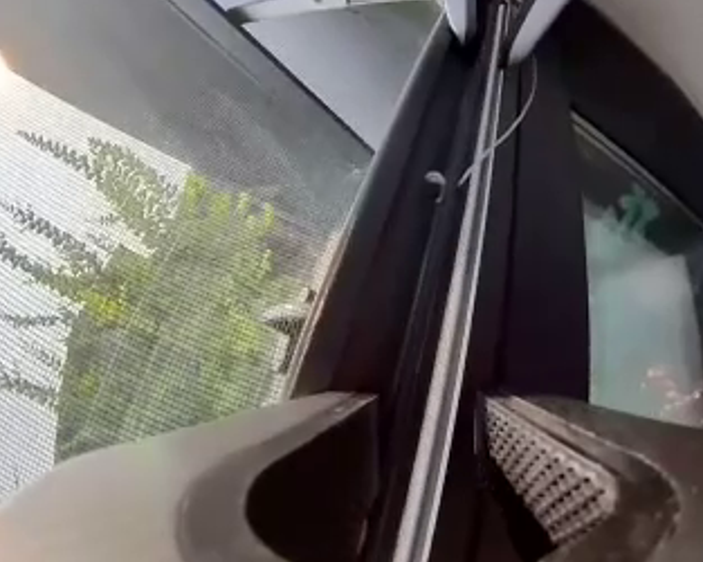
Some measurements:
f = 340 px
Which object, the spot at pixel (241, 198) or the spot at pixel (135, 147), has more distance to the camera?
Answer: the spot at pixel (241, 198)
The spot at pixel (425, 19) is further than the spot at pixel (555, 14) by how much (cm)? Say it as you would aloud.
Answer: twenty-two centimetres
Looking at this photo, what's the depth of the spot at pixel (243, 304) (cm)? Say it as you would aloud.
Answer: forty-eight centimetres
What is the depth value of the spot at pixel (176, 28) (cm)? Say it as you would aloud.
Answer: forty-two centimetres
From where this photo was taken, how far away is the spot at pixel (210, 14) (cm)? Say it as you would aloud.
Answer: forty-one centimetres
